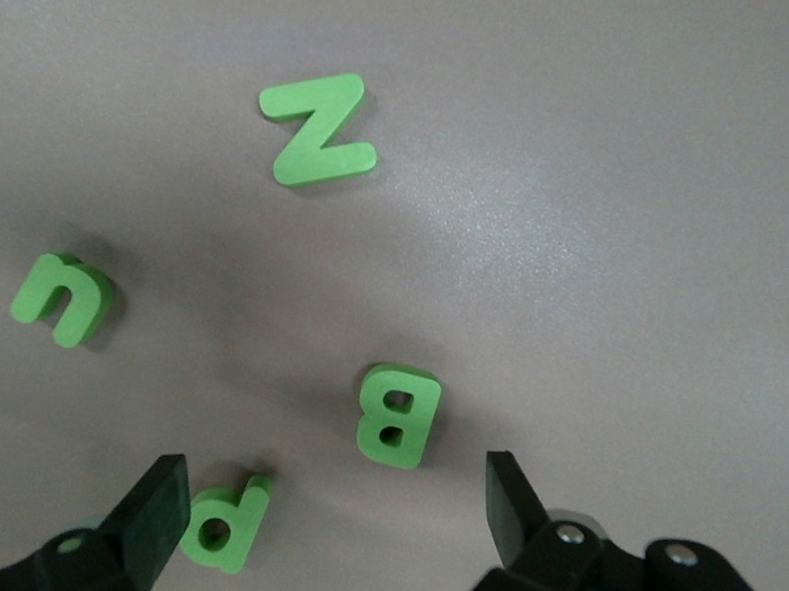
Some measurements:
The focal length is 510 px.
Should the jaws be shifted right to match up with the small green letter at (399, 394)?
yes
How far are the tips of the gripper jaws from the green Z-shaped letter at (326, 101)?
approximately 113mm
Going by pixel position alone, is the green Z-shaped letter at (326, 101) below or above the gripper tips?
above
